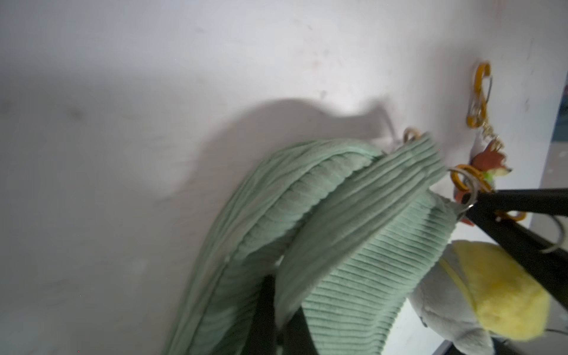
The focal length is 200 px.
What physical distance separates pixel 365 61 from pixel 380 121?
1.21 inches

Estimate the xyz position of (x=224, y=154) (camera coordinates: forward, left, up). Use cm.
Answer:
(7.8, 2.2, 0.7)

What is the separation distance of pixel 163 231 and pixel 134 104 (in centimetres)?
4.2

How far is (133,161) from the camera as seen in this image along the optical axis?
0.213 ft

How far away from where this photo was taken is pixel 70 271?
63mm

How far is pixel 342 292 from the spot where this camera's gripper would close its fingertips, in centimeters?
3.5

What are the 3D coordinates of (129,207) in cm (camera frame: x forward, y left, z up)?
(6.7, 5.1, -1.1)

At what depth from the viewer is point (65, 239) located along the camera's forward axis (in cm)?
6.1

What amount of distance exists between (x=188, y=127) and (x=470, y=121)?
0.233 m

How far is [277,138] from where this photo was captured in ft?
0.284

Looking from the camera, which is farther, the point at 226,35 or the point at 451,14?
the point at 451,14

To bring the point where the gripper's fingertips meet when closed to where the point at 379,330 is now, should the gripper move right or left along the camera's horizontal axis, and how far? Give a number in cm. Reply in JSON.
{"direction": "right", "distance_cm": 6.3}

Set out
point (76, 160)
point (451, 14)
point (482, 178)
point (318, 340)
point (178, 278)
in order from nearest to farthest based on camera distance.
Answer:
point (76, 160) < point (178, 278) < point (318, 340) < point (451, 14) < point (482, 178)

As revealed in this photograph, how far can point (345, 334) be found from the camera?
11.2 cm

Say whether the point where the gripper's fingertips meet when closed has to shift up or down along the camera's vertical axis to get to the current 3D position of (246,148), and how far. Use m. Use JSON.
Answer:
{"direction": "up", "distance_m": 0.060}

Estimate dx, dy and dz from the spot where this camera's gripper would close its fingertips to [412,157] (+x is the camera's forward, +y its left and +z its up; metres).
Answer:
(0.006, -0.067, 0.058)

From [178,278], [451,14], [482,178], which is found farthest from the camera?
[482,178]

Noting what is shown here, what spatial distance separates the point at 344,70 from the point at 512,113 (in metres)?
0.278

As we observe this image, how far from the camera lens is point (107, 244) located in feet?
0.217

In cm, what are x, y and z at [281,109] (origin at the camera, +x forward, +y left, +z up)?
(8.4, 0.0, 2.5)

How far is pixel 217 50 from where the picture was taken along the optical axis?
2.71 inches

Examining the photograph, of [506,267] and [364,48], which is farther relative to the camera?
[506,267]

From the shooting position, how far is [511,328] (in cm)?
11.3

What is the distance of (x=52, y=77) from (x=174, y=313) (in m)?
0.086

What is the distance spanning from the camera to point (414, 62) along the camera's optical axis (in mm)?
117

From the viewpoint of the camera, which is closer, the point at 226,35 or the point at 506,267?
the point at 226,35

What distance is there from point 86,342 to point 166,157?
0.220 ft
